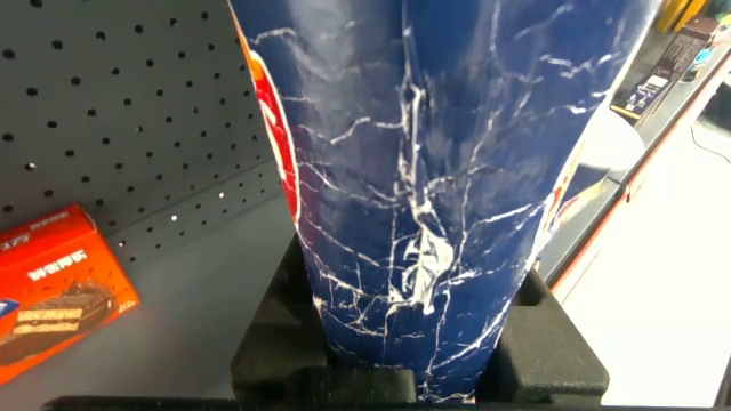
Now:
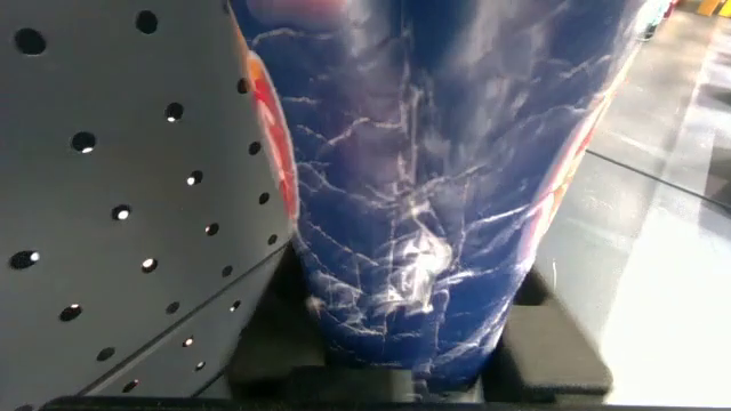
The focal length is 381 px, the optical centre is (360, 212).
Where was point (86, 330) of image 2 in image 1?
[255, 144]
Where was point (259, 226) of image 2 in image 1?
hidden
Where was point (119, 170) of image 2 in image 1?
hidden
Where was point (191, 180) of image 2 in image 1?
hidden
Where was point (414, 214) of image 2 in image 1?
moved
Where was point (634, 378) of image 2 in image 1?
hidden
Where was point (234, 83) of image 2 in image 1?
hidden
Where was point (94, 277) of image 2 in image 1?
[260, 127]
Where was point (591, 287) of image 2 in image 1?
hidden
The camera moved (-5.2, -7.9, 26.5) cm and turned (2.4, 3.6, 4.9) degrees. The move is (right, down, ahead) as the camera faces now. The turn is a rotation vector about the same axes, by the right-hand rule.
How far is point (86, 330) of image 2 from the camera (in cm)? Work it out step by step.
In image 1: (255, 144)
Lens distortion: small
Corrected for the turn = (255, 144) rotated by (-2.4, -3.6, -4.9) degrees = (225, 169)
Shift in y = 169 − 330 = -161 px
Pixels from centre = 169 − 212 = -43 px
Depth = (focal length × move down − pixels from centre × move ahead) / shift = (381 × (-7.9) − (-43) × 26.5) / (-161) = (-3009.9 − (-1139.5)) / (-161) = -1870.4 / (-161) = 11.6 cm
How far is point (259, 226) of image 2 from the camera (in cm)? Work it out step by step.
In image 1: hidden, so can't triangulate
Depth by eye ≈ 16.6 cm
